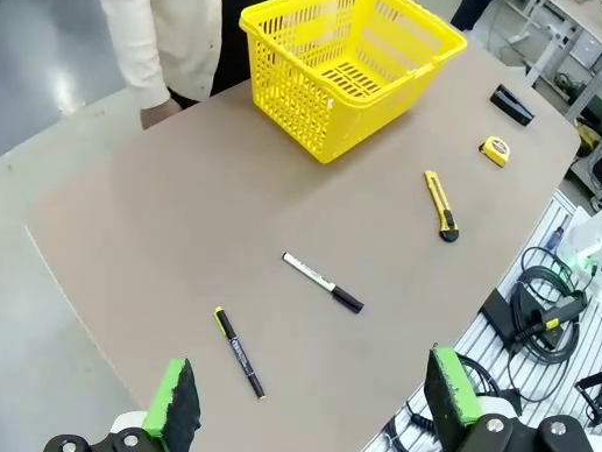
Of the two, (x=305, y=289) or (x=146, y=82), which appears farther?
(x=146, y=82)

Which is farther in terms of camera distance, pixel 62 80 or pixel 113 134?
pixel 62 80

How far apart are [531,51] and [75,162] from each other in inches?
146.30

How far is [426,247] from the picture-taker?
67.5 centimetres

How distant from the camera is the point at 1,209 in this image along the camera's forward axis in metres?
1.426

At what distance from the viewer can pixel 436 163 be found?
778 millimetres

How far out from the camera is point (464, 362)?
2.342ft

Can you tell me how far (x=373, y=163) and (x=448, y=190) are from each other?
153 mm

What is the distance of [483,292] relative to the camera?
65.4 centimetres

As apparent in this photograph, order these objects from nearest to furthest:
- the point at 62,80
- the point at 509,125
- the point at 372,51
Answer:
the point at 372,51
the point at 509,125
the point at 62,80

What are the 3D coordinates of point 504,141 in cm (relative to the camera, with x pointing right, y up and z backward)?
(46.2, 19.2, -86.7)

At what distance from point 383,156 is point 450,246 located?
0.666 feet

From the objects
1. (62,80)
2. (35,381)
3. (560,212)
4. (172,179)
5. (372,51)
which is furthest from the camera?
(62,80)

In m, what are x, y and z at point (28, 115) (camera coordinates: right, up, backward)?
(-1.334, 0.545, -1.718)

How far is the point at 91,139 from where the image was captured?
66.59 inches

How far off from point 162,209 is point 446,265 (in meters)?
0.461

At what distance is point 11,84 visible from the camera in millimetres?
1801

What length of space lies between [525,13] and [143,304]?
4461mm

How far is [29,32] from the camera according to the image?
2.044 metres

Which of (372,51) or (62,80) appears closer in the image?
(372,51)

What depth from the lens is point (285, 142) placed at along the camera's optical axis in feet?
2.371

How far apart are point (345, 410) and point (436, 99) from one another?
0.682 metres

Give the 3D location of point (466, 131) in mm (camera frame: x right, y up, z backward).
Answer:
(357, 205, -847)
